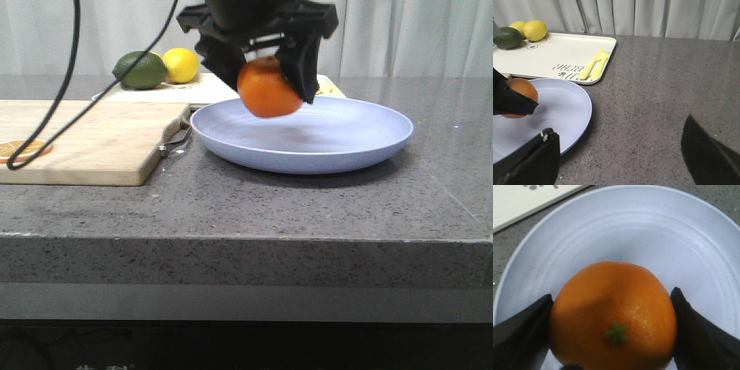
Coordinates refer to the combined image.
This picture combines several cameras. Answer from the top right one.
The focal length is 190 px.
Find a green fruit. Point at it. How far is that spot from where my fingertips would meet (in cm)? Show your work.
Where the fingertips would meet: pixel (620, 140), depth ≈ 11.7 cm
Green fruit: pixel (508, 38), depth ≈ 58.6 cm
Ahead = object depth - fingertip depth = 58.6 - 11.7 = 46.9 cm
Right of the fingertips ≈ -33.0 cm
Down from the fingertips ≈ -18.4 cm
Distance = √(ahead² + right² + down²) = √(46.9² + (-33.0)² + (-18.4)²) = 60.2 cm
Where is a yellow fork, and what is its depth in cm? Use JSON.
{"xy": [594, 63], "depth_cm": 53.6}
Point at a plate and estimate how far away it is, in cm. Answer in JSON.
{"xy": [566, 111], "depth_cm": 39.3}
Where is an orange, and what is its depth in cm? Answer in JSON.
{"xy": [527, 88], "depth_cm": 34.3}
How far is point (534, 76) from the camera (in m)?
0.48
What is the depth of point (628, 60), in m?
0.56
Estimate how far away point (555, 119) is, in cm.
38.1
